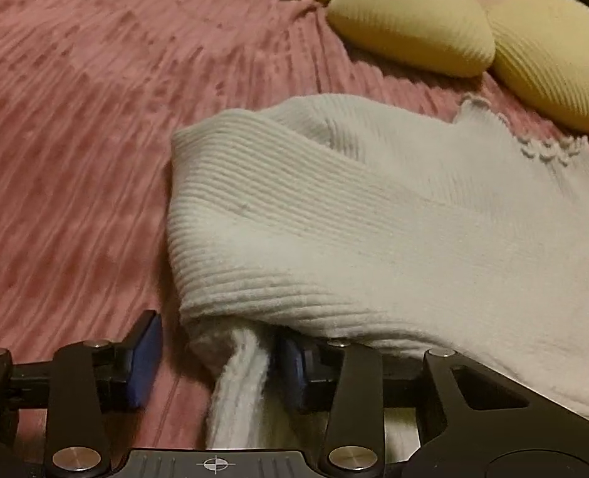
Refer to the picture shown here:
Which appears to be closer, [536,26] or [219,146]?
[219,146]

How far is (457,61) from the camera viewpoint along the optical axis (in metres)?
0.350

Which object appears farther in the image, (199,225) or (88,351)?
(199,225)

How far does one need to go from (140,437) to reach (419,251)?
0.386 ft

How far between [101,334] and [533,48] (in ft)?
1.347

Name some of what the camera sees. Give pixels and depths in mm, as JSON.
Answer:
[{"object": "garment", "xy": [432, 235], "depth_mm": 183}]

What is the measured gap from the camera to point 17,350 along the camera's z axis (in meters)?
0.145

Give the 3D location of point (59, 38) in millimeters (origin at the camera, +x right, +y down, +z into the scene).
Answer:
(-171, -150, 294)

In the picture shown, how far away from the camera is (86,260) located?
0.183 metres

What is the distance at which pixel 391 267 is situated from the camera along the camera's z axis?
163mm

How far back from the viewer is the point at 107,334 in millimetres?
160

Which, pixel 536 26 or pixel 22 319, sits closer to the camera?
pixel 22 319

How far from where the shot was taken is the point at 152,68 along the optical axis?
0.293 metres

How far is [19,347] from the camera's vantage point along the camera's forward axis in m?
0.146

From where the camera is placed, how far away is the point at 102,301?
6.70 inches

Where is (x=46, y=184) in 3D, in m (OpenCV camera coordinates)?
(-0.120, -0.026, 0.206)

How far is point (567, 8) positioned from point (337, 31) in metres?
0.386

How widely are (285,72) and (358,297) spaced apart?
224 mm
